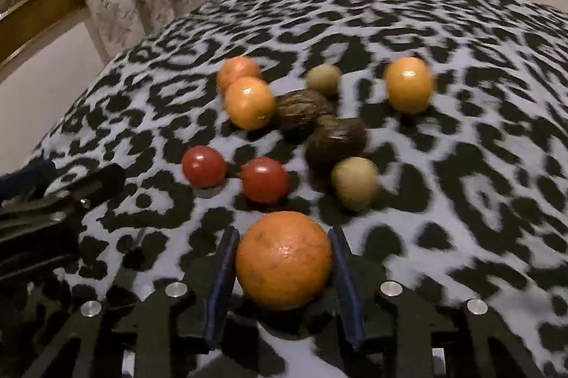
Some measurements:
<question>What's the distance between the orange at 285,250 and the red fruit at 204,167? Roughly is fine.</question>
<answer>Taking depth into account, the orange at 285,250 and the red fruit at 204,167 are 9 cm apart.</answer>
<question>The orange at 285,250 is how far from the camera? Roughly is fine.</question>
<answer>The image puts the orange at 285,250 at a depth of 10 cm.</answer>
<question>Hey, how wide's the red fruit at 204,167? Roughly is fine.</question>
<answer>The true width of the red fruit at 204,167 is 3 cm.</answer>
